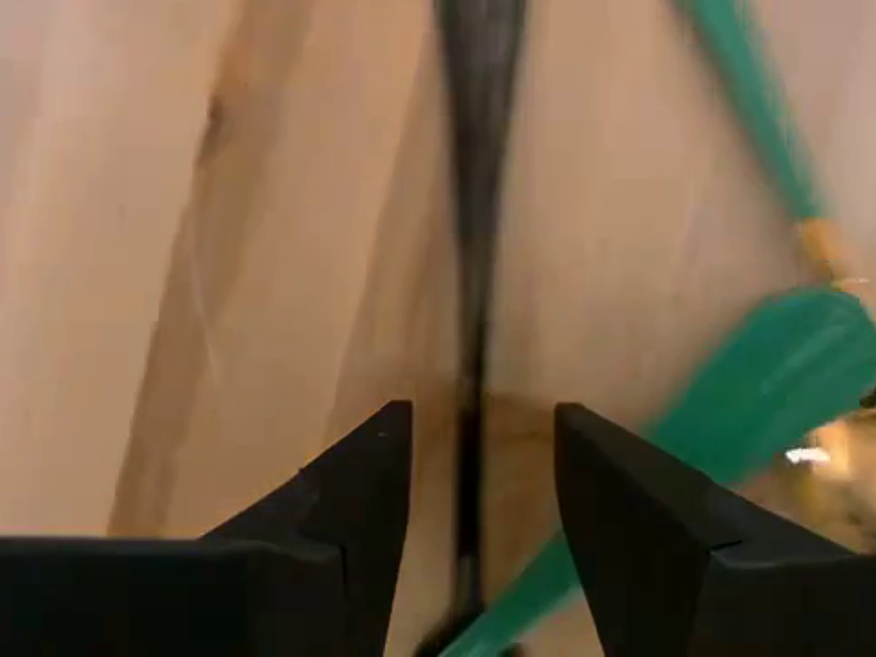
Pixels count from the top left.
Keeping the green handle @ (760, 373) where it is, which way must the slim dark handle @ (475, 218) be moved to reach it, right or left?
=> right
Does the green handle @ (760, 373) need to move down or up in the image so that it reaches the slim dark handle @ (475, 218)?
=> up
